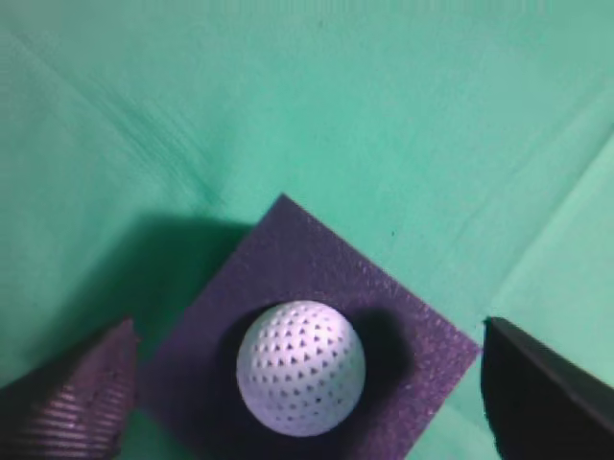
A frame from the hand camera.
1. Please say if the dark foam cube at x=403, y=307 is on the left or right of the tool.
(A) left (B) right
(B) right
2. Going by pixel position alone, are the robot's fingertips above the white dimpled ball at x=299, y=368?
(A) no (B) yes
(B) yes
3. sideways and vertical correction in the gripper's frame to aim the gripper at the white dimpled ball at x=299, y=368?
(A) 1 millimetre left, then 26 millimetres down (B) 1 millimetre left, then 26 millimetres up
(A) 1 millimetre left, then 26 millimetres down
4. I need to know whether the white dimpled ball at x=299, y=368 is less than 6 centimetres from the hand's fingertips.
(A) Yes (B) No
(A) Yes
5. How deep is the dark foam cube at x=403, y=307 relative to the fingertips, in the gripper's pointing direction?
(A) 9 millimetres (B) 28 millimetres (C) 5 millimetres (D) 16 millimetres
(B) 28 millimetres
